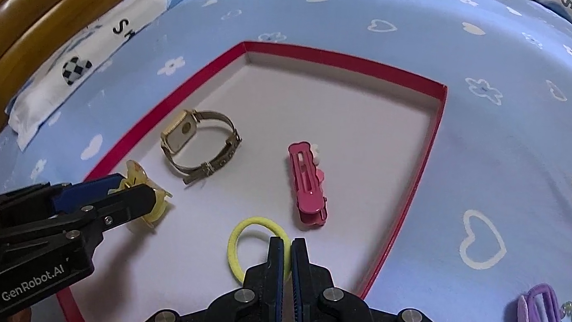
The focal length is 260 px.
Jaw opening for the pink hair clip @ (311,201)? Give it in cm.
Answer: Around 1.6 centimeters across.
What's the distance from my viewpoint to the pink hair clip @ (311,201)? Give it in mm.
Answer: About 137 millimeters from the camera.
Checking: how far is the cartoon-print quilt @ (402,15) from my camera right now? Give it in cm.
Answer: It's about 27.3 centimeters away.
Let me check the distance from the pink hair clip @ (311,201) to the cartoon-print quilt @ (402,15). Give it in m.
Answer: 0.310 meters
